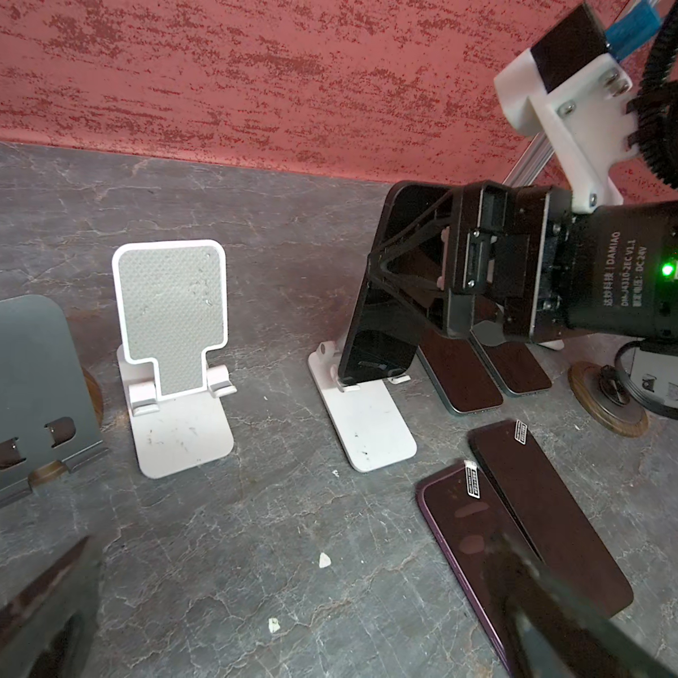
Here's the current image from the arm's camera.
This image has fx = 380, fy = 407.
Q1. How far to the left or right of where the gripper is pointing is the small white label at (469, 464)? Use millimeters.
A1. Right: 154 mm.

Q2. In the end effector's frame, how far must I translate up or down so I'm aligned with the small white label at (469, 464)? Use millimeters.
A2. Down: 151 mm.

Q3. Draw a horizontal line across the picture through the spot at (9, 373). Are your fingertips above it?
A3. No.

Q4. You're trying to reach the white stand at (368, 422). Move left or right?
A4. Right.

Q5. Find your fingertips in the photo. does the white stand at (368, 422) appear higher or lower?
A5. Higher.

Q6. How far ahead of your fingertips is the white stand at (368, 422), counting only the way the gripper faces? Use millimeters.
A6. 200 mm.

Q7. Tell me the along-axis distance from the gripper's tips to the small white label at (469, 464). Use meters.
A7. 0.184 m.

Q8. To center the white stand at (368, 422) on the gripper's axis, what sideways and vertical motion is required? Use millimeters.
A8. Right: 66 mm and down: 120 mm.

